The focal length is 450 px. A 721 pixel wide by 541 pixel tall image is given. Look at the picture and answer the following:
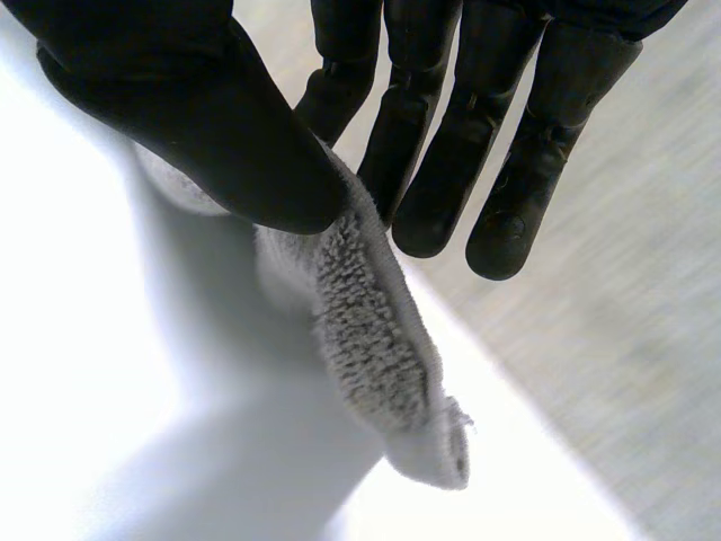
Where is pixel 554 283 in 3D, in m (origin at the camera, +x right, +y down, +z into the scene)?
(0.250, 0.021, 0.559)

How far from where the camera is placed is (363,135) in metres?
0.70

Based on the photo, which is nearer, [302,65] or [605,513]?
[605,513]

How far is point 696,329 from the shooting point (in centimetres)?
48.6

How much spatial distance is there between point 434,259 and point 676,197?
0.967ft

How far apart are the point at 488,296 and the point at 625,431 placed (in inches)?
8.81

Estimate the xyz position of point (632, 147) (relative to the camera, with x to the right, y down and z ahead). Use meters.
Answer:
(0.321, -0.139, 0.512)

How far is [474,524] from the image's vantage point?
1.329ft

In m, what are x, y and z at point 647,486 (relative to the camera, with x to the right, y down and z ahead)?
(0.340, 0.257, 0.514)

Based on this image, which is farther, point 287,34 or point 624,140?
point 287,34

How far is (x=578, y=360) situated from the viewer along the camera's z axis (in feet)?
1.79

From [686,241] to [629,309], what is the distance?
0.313 feet

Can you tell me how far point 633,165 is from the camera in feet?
1.68

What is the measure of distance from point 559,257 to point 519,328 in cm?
10.4

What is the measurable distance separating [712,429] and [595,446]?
120mm

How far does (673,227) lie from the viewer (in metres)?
0.49

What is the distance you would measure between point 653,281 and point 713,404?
0.472ft

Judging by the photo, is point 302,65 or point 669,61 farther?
point 302,65

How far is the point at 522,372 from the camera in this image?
1.905ft

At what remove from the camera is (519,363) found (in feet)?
1.91

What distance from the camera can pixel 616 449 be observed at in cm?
52.8
